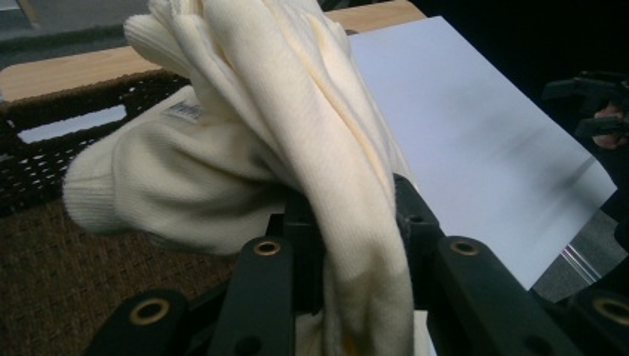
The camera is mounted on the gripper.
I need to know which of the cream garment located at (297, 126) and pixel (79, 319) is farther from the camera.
pixel (79, 319)
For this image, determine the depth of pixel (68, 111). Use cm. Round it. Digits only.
27
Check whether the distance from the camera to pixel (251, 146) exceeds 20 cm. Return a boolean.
False
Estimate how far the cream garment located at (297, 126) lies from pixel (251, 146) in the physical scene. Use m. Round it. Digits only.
0.02
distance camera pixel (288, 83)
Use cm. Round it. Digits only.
8
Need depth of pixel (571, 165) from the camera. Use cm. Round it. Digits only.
58
